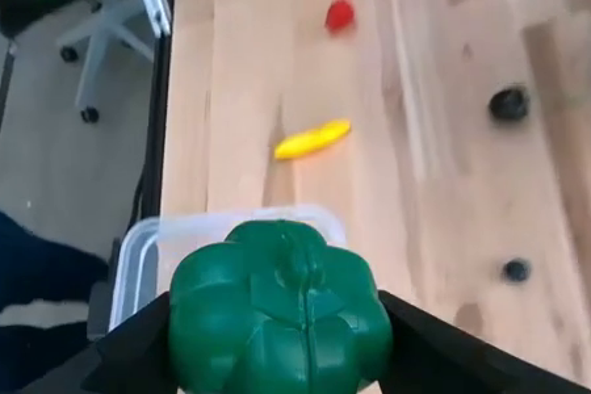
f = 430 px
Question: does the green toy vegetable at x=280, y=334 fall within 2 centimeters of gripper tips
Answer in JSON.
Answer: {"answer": false}

